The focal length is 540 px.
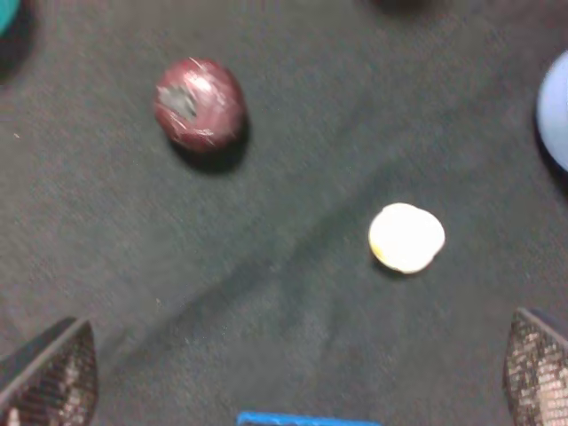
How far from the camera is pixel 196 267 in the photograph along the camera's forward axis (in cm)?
39.0

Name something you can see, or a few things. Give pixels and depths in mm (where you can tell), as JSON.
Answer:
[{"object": "dark red ball", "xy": [200, 103], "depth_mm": 337}, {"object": "black sponge", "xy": [306, 419]}]

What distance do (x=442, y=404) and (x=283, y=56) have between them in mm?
288

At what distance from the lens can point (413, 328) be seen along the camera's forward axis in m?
0.41

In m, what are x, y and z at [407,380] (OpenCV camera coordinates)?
(0.093, 0.126, 0.413)

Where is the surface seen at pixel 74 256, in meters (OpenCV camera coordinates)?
(-0.146, 0.029, 0.378)

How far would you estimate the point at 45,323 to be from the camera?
1.230 feet

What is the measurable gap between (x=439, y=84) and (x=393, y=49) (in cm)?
4.5

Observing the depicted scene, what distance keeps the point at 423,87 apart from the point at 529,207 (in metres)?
0.12

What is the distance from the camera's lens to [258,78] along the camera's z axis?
0.39 metres

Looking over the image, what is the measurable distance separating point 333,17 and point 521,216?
21.0 cm

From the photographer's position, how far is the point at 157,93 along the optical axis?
34.5 centimetres

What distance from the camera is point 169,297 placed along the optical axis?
1.270 ft

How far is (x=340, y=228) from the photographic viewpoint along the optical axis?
0.40 metres

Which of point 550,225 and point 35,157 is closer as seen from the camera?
point 35,157

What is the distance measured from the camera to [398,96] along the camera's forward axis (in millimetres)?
409
